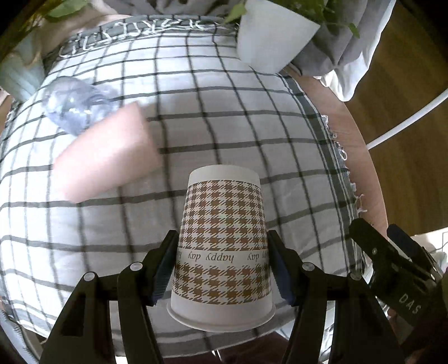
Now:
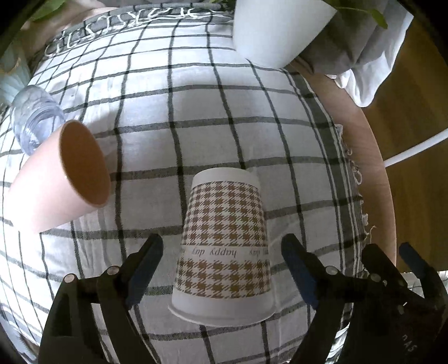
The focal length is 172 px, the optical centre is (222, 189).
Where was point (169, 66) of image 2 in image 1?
[192, 71]
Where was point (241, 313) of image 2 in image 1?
moved
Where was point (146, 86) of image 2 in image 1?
[177, 86]
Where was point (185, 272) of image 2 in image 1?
moved
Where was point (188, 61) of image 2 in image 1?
[206, 67]
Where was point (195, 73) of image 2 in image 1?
[214, 77]
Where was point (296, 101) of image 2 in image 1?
[290, 98]
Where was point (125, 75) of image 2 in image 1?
[154, 75]
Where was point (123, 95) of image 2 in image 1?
[158, 91]
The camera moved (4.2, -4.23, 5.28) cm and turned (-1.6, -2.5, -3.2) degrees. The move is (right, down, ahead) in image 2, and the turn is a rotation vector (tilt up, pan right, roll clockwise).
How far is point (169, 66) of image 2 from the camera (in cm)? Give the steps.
Match in image 1: (192, 71)
Lens distortion: too large to triangulate
Estimated depth ≈ 18.1 cm
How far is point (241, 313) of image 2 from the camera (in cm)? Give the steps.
Match in image 1: it moved, so can't triangulate
Estimated depth ≈ 7.3 cm
